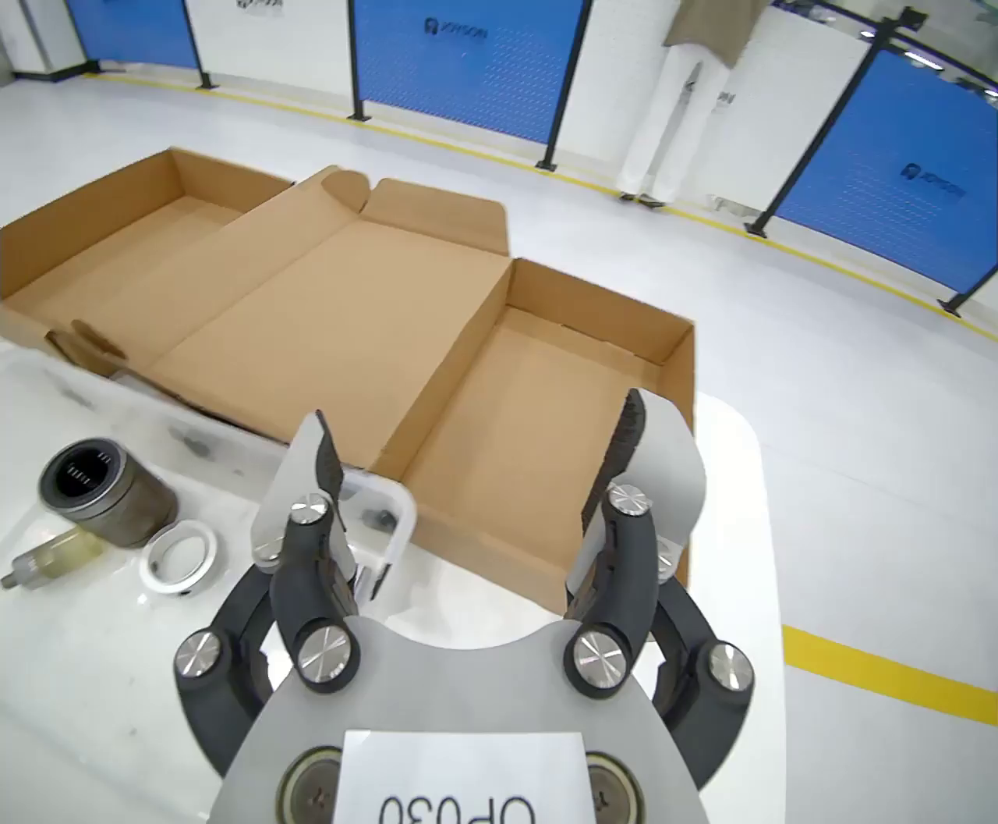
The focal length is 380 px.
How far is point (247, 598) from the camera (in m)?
0.08
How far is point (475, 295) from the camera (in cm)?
36.2
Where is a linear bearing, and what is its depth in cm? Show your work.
Position in the image: (107, 490)
Opposite edges: (87, 532), (133, 456)
Apparent span = sqrt((133 - 87)**2 + (532 - 456)**2) = 89 px
Real span ~ 5.3 cm
Distance from the camera = focal length * real span / apparent span = 380 * 5.3 / 89 = 22.6 cm
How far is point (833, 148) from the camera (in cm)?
191.1
